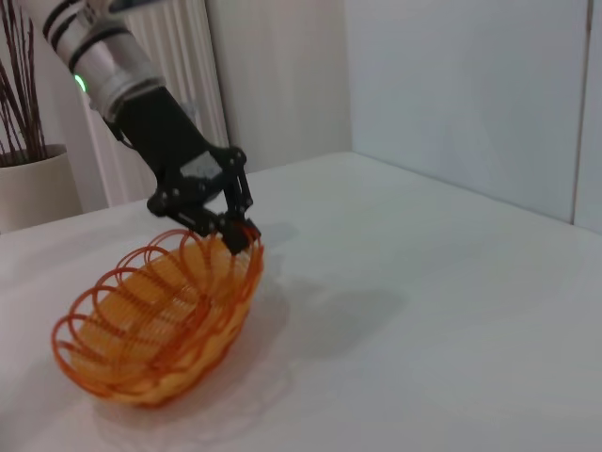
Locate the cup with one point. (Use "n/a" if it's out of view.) n/a
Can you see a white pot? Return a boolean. True
